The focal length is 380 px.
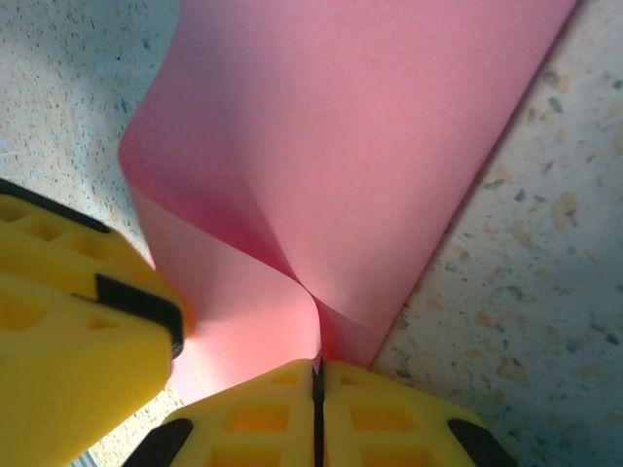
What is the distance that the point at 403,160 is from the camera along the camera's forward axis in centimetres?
7.2

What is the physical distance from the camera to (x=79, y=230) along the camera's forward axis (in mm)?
100

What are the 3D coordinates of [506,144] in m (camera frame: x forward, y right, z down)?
(0.061, 0.031, -0.015)

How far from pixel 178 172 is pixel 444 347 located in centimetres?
9.1

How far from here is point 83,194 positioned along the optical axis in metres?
0.180

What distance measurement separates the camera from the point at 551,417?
6.5 cm

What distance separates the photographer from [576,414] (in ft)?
0.205

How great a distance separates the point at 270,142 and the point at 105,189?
0.343 feet

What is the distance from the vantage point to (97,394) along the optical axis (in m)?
0.072

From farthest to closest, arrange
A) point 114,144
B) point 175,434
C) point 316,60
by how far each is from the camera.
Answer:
point 114,144 > point 316,60 > point 175,434

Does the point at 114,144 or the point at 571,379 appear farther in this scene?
the point at 114,144

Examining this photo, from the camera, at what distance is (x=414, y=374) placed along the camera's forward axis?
81 mm

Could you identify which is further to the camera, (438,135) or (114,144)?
(114,144)

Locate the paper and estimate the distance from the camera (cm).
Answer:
(360,127), 7.6 cm

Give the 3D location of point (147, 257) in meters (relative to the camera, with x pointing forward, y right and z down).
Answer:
(0.150, -0.065, 0.008)

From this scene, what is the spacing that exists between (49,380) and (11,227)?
0.145ft

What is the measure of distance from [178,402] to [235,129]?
12.0 cm

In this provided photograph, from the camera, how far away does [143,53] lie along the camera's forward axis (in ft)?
0.402
